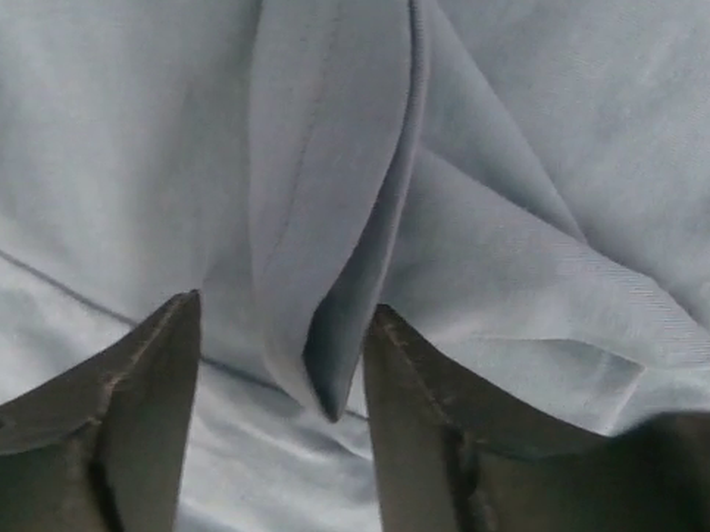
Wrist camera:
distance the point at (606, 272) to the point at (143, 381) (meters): 0.118
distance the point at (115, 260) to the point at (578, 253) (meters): 0.115
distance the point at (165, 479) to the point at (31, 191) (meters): 0.081
